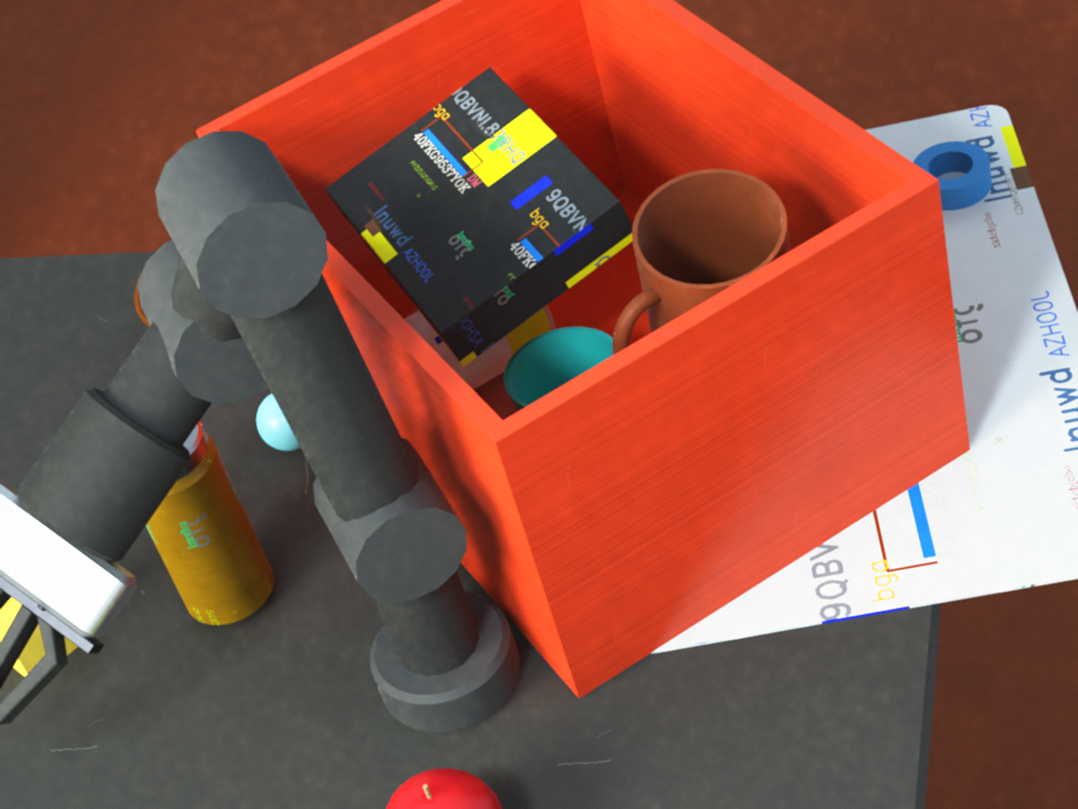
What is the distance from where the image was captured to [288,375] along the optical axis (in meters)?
1.118

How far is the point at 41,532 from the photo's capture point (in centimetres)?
117.6

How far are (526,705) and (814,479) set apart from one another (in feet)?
0.725

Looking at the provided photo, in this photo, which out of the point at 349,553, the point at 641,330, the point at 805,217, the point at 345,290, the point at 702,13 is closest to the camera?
the point at 349,553

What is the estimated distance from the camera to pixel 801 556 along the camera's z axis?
133.8cm

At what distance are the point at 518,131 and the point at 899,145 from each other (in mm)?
348

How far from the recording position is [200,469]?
4.346 ft

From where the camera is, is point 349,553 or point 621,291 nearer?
point 349,553

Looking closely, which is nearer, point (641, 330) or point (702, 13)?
point (641, 330)

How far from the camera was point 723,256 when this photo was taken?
1359 millimetres

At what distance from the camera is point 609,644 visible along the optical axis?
4.215 ft

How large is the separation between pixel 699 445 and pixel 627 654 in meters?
0.147

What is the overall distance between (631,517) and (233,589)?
293 millimetres

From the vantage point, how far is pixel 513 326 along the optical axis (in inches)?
53.42

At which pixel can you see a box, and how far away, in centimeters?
[481,215], 137.5 centimeters

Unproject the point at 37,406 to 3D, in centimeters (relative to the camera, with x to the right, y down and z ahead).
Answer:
(-37.5, 0.2, 161.3)

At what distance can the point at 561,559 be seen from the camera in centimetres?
122.4

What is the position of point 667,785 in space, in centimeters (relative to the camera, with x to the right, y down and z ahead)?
(7.4, 21.8, 123.9)
